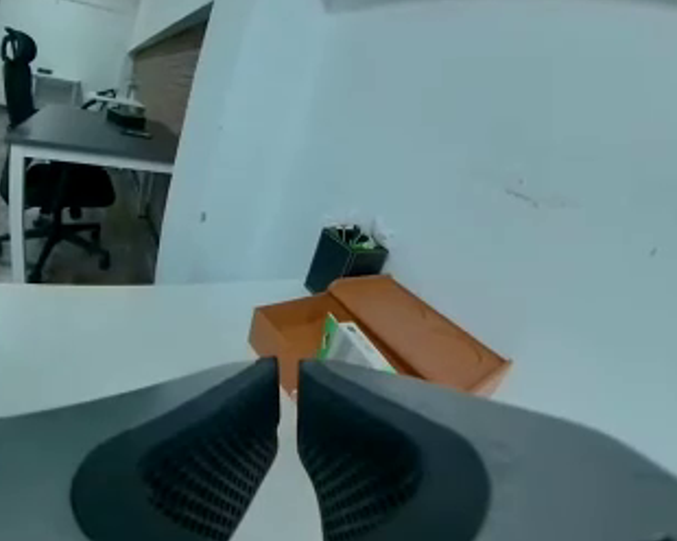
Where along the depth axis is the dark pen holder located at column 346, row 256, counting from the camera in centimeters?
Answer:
57.1 centimeters
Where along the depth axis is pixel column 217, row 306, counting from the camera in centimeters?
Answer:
50.3 centimeters
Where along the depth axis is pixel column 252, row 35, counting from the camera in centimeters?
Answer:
62.7 centimeters
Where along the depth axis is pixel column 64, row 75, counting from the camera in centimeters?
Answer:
357.6 centimeters
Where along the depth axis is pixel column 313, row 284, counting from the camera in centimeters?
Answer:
63.4 centimeters
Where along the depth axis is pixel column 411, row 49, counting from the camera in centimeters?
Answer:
54.7 centimeters
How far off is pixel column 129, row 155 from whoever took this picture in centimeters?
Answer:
114.5 centimeters
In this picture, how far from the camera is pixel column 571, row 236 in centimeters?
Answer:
41.0 centimeters
